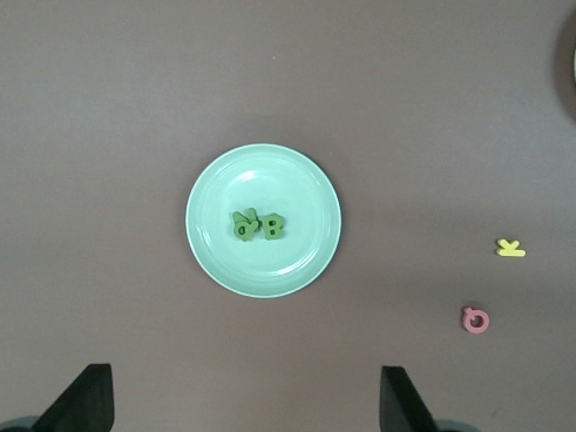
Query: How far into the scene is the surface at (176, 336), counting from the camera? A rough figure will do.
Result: about 63 cm
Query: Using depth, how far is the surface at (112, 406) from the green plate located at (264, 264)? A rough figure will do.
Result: about 46 cm
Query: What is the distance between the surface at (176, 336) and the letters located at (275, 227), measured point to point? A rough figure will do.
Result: about 21 cm
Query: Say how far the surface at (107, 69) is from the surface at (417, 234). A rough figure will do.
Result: about 46 cm
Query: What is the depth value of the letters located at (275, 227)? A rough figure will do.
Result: about 59 cm
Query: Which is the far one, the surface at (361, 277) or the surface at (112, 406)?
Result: the surface at (361, 277)
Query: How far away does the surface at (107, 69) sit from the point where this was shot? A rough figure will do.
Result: about 59 cm
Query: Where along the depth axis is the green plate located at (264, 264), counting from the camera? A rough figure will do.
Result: about 61 cm
